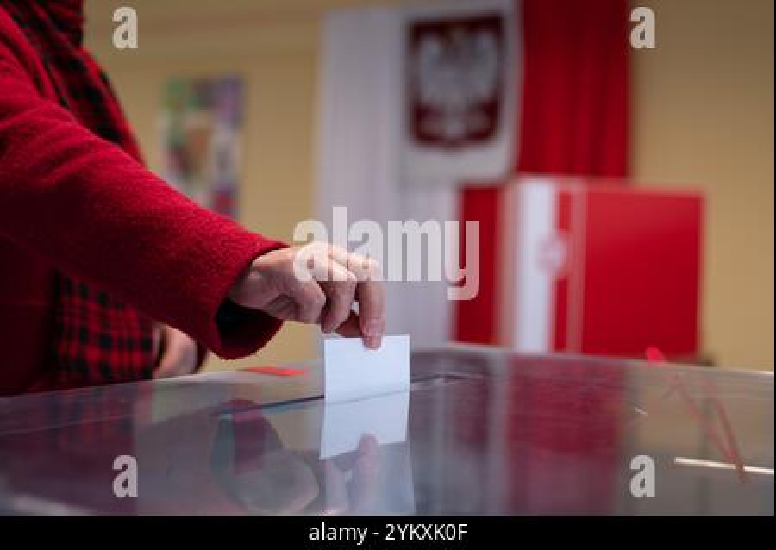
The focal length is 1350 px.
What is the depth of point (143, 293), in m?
1.515
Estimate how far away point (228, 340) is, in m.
1.586
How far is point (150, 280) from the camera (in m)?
1.503
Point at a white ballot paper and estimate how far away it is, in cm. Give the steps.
Location: (366, 368)
Edge pixels: (325, 375), (409, 361)
Size in pixels = √((409 − 325)² + (375 − 361)²) = 85 px
True size ≈ 10.6 cm
Depth = focal length × true size ÷ size in pixels = 1350 × 10.6 ÷ 85 = 168.4 cm
